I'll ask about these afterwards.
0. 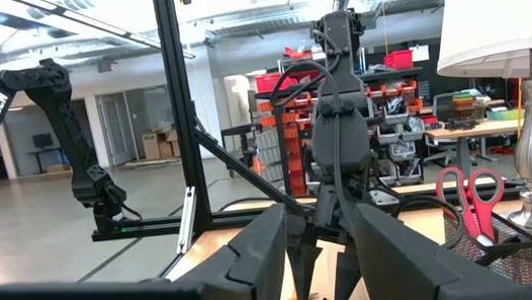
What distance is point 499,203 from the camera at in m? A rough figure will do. 0.6
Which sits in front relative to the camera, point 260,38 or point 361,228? point 361,228
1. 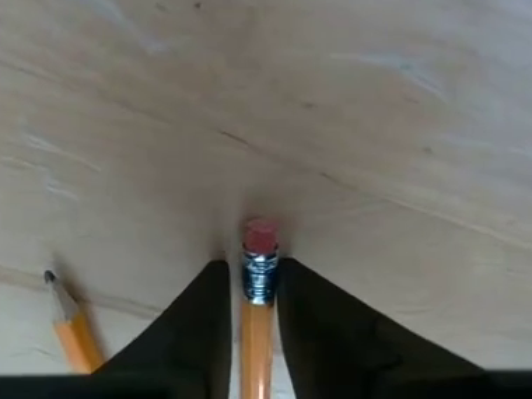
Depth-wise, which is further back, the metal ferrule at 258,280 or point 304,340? metal ferrule at 258,280
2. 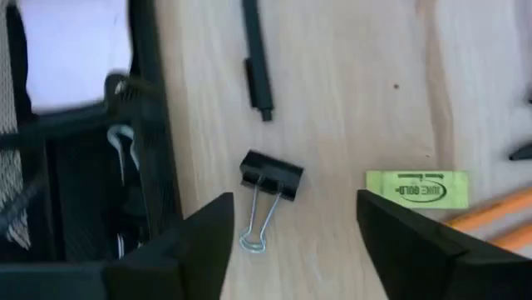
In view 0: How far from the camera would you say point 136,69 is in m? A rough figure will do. 5.5
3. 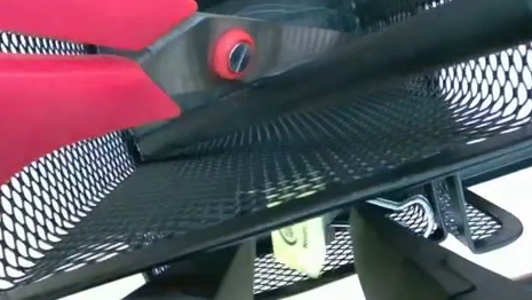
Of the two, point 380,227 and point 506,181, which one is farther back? point 506,181
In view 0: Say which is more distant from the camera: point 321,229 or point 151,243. point 151,243
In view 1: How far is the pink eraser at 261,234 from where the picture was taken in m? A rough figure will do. 0.1
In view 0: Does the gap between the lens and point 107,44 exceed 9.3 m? no
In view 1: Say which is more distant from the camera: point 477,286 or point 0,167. point 477,286
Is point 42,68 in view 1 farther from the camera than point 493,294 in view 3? yes
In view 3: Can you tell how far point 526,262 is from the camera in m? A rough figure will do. 0.2
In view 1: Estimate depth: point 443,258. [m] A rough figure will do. 0.1
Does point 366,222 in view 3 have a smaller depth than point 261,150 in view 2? yes
